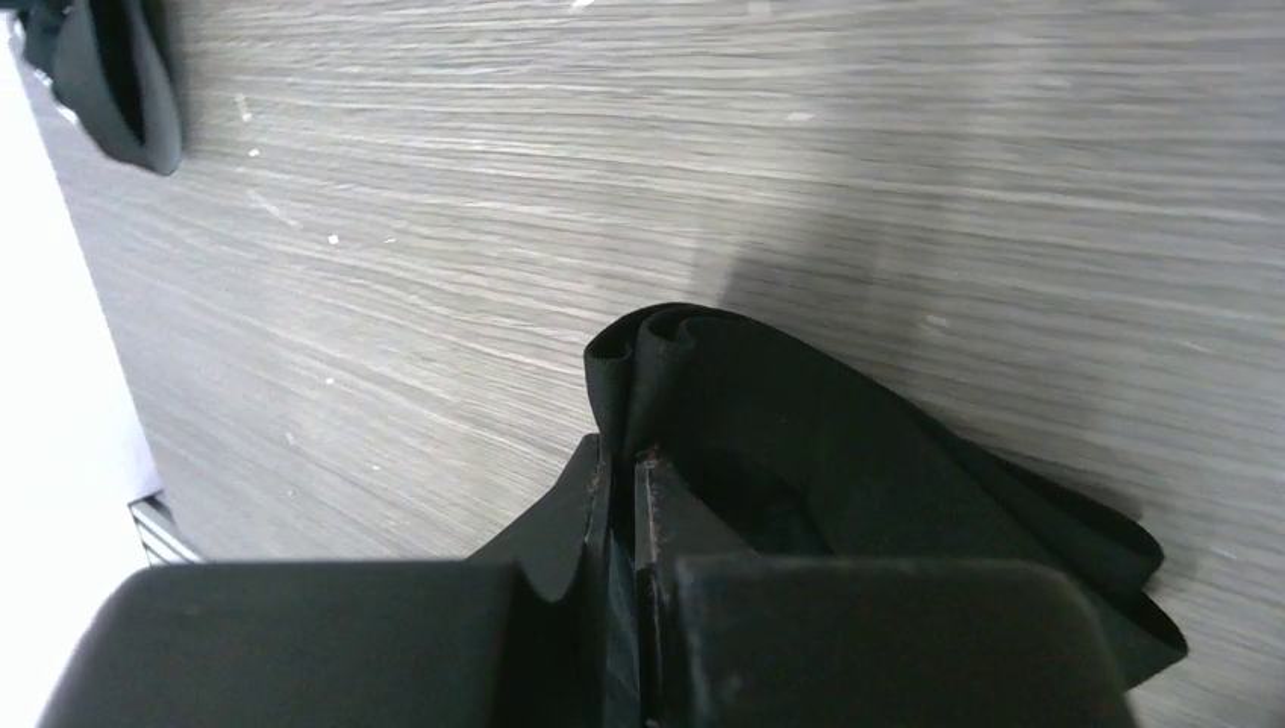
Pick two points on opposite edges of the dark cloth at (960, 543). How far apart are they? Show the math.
Real span ≈ 14.2 cm
Edges: (589, 343), (1176, 660)
Apparent span = √((1176 − 589)² + (660 − 343)²) = 667 px
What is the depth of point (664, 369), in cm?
13.8
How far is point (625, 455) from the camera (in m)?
0.130
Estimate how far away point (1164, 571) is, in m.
0.136
